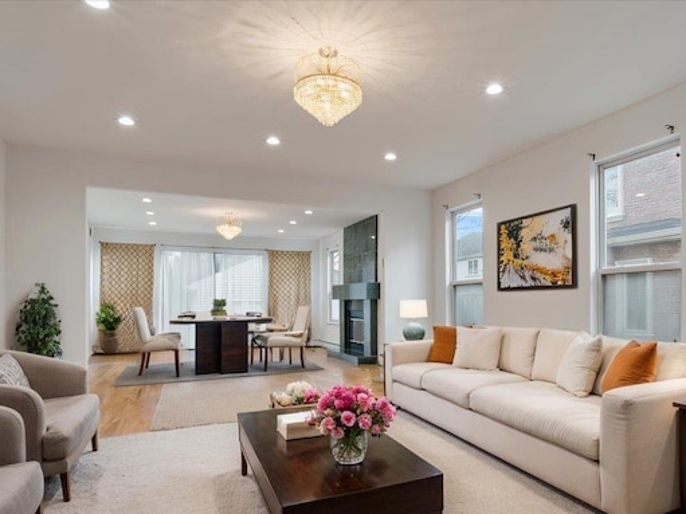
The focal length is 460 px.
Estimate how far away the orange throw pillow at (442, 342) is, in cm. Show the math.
Edges: (446, 325), (440, 363)
True span ≈ 38.1 cm
Span in the image = √((446 - 440)² + (363 - 325)²) = 38 px
Distance = focal length × true span / span in the image = 460 × 38.1 / 38 = 461.2 cm
